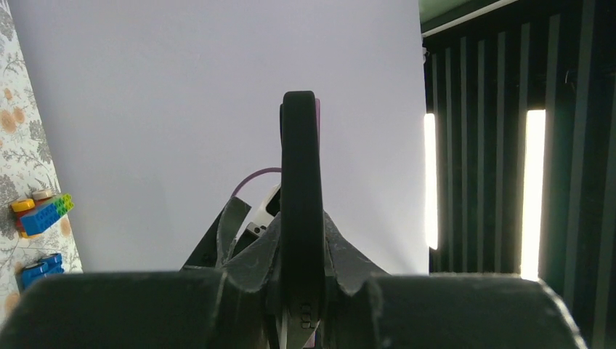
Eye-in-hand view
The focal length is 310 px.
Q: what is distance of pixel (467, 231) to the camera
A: Around 248.0 centimetres.
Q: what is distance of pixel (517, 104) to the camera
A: Around 193.9 centimetres.
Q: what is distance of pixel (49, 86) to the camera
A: Around 65.6 centimetres.
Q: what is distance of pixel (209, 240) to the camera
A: Around 27.8 centimetres.
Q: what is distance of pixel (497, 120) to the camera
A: Around 209.2 centimetres.
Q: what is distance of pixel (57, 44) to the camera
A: Around 65.0 centimetres.
